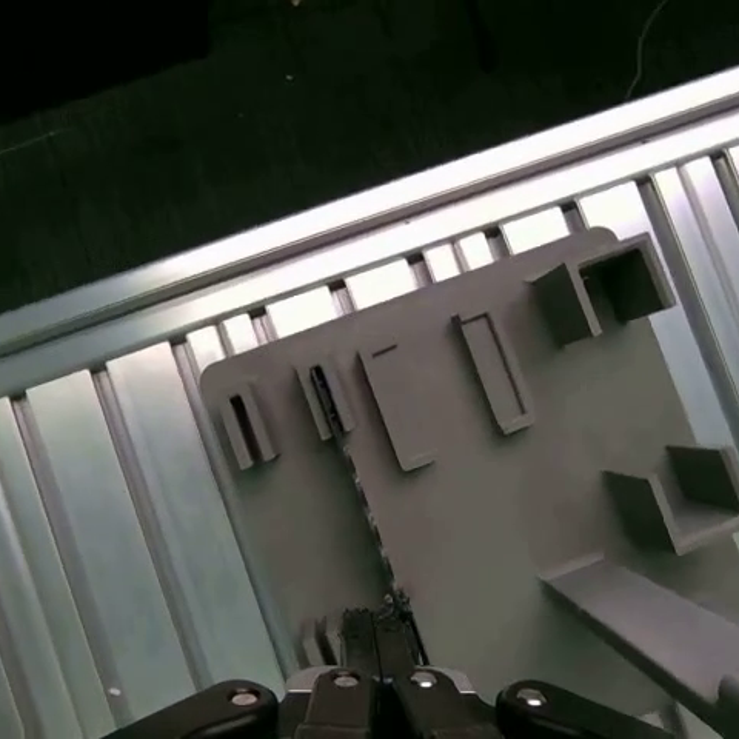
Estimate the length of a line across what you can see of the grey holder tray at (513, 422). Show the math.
Physical size: about 20.6 cm
Opposite edges: (273, 594), (693, 443)
Size in the image = sqrt((693 - 273)^2 + (594 - 443)^2) = 446 px
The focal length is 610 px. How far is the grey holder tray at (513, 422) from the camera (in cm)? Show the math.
Distance from the camera = focal length * physical size / size in the image = 610 * 20.6 / 446 = 28.2 cm
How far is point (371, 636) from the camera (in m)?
0.145
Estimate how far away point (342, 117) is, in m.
1.142
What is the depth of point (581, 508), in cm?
27.8
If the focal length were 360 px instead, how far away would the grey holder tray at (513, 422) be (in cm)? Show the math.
Distance from the camera = focal length * physical size / size in the image = 360 * 20.6 / 446 = 16.6 cm
